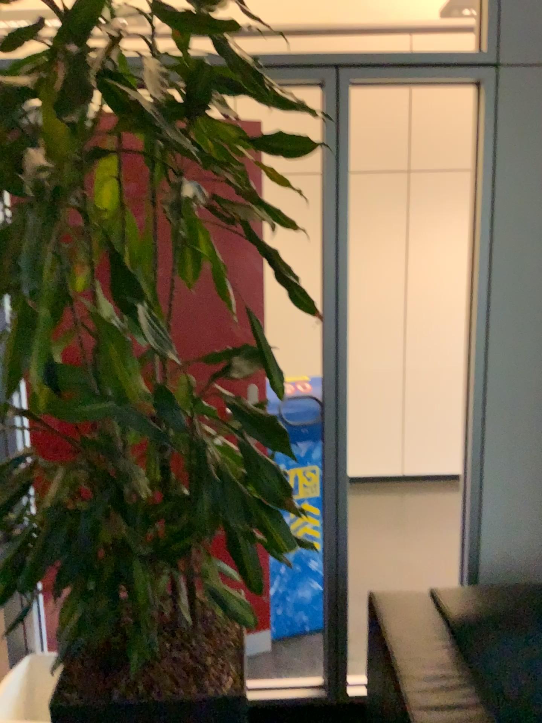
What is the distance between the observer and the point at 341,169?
1.81m

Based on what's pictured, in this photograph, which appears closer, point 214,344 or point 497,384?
point 497,384

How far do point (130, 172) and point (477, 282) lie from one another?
1105 mm

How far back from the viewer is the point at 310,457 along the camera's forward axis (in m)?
2.57

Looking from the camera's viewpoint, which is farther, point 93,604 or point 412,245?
point 412,245

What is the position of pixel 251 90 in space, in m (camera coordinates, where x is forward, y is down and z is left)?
(1.24, -0.54, 0.04)

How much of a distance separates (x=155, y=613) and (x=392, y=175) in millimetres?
3396

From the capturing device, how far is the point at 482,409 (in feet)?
6.36

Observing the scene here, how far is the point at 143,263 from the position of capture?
1.28 m

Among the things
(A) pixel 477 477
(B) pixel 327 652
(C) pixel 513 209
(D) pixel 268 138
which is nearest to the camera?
(D) pixel 268 138

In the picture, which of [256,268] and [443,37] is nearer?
[256,268]

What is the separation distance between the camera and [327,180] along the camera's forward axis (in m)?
1.84

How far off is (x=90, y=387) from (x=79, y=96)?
531 millimetres

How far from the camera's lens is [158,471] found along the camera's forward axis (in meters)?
1.28

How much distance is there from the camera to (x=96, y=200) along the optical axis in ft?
4.54

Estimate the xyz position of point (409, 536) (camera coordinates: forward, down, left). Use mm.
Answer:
(3572, 1078, -822)

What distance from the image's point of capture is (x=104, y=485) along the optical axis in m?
1.18

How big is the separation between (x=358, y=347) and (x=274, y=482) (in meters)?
3.09

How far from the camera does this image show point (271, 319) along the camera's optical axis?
3828 millimetres

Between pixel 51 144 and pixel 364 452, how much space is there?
143 inches

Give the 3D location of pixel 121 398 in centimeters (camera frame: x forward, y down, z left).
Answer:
(116, 9, 29)

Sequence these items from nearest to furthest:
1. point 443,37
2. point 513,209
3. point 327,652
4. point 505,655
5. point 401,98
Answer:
point 505,655 → point 513,209 → point 327,652 → point 443,37 → point 401,98

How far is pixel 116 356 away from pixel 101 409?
0.59 feet
